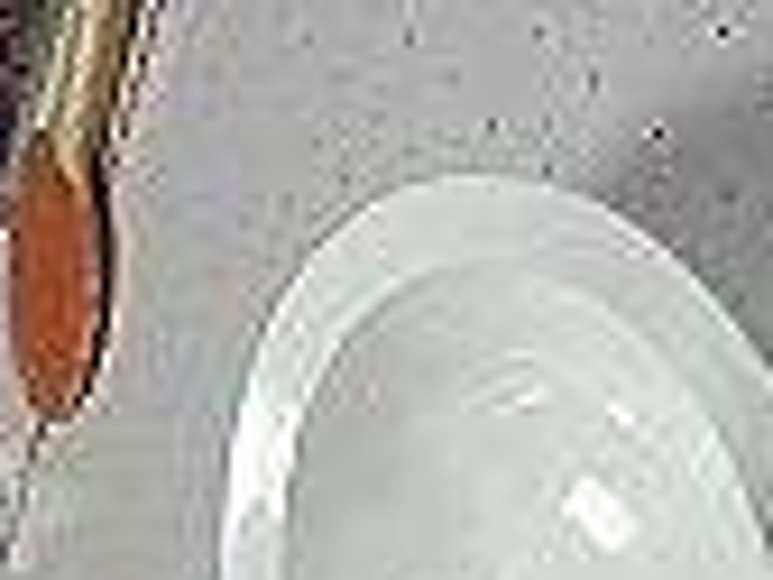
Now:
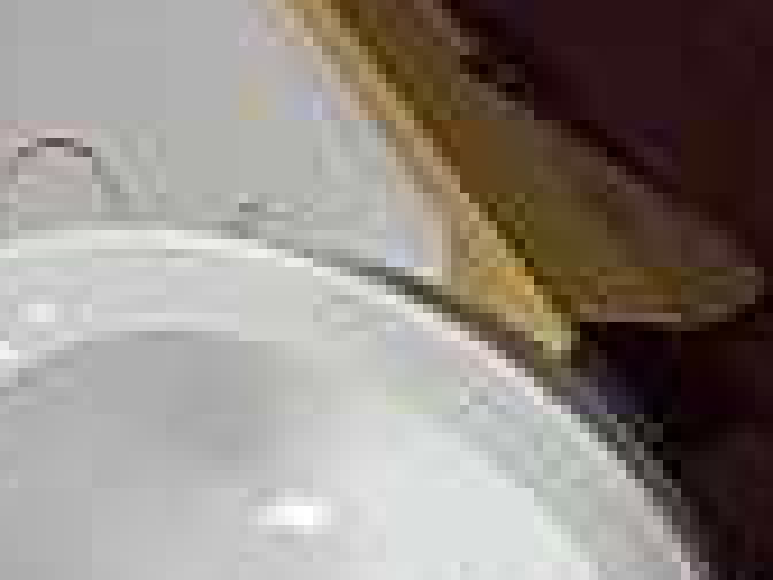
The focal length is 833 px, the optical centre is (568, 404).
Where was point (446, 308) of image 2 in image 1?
moved
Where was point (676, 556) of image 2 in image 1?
moved
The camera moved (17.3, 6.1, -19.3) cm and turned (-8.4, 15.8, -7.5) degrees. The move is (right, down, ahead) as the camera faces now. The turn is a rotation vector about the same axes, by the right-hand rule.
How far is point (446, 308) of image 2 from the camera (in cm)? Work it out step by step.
Match in image 1: it moved, so can't triangulate
Depth by eye: about 12.1 cm
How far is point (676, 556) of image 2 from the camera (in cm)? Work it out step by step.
Match in image 1: it moved, so can't triangulate
Depth by eye: about 11.9 cm
